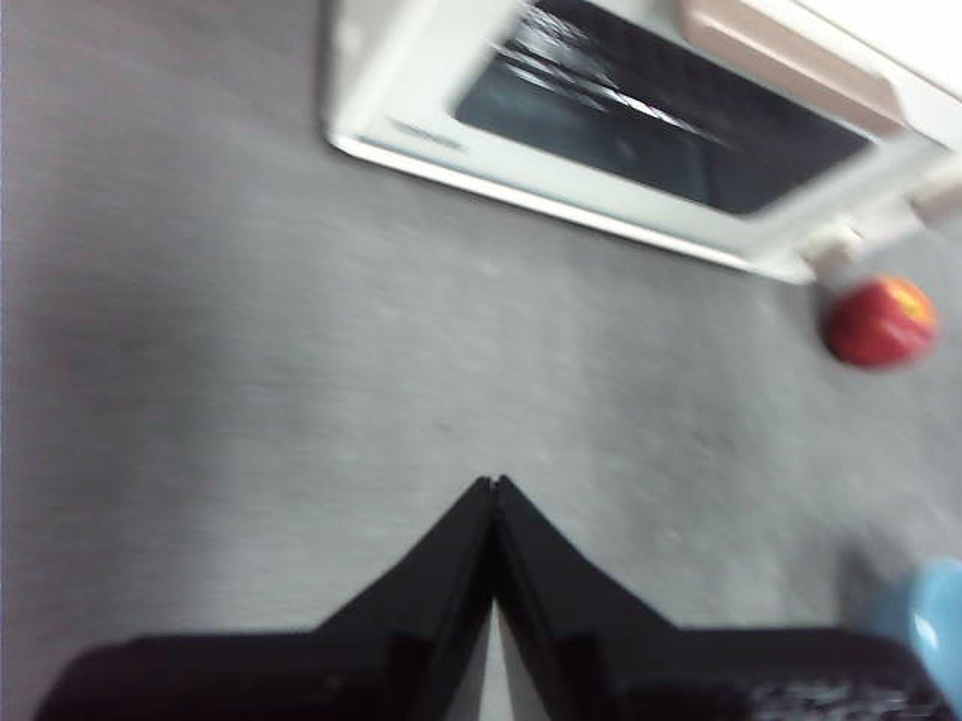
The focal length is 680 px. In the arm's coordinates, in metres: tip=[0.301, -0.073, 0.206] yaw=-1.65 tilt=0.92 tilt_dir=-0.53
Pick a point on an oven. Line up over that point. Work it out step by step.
Oven: at (438, 105)
Spot straight below the gripper: (259, 601)
Offset right in the picture ≈ 0.034 m
Offset up in the picture ≈ 0.220 m
Picture right, in the arm's axes = (cos(yaw), sin(yaw)) = (cos(-1.65), sin(-1.65)) = (-0.079, -0.997)
Picture up, in the arm's axes = (-sin(yaw), cos(yaw)) = (0.997, -0.079)
Move = offset right × picture right + offset up × picture up = 0.034 × (-0.079, -0.997) + 0.220 × (0.997, -0.079) = (0.217, -0.051) m
Target = tip + move = (0.301, -0.073) + (0.217, -0.051) = (0.518, -0.124) m
Length of the move = √(0.217² + (-0.051)²) = 0.223 m
Lined up before the move (within 0.02 m)? 0.223 ≥ 0.02, so no
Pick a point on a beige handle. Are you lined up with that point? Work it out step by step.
Beige handle: at (791, 59)
Spot straight below the gripper: (259, 601)
Offset right in the picture ≈ 0.136 m
Offset up in the picture ≈ 0.193 m
Picture right, in the arm's axes = (cos(yaw), sin(yaw)) = (cos(-1.65), sin(-1.65)) = (-0.079, -0.997)
Picture up, in the arm's axes = (-sin(yaw), cos(yaw)) = (0.997, -0.079)
Move = offset right × picture right + offset up × picture up = 0.136 × (-0.079, -0.997) + 0.193 × (0.997, -0.079) = (0.182, -0.151) m
Target = tip + move = (0.301, -0.073) + (0.182, -0.151) = (0.483, -0.224) m
Length of the move = √(0.182² + (-0.151)²) = 0.236 m
Lined up (within 0.02 m)? 0.236 ≥ 0.02, so no
